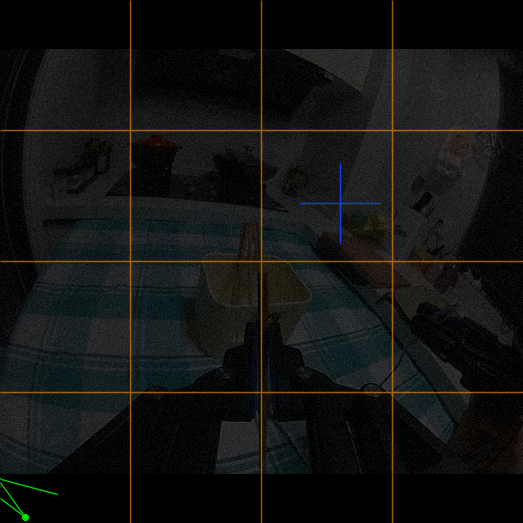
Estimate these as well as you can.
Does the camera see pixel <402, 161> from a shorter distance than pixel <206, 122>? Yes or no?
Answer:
Yes.
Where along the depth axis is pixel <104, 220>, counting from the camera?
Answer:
57.4 centimeters.
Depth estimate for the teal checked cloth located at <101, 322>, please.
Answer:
30.5 centimeters.
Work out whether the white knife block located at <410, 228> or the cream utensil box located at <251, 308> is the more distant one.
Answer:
The white knife block.
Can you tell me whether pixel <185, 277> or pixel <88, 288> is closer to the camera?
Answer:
Pixel <88, 288>.
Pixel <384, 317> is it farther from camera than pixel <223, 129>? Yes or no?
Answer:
No.
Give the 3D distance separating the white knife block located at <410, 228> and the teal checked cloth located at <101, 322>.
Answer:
112.2 centimeters.
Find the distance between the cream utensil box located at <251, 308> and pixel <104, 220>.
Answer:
59.8 centimeters.
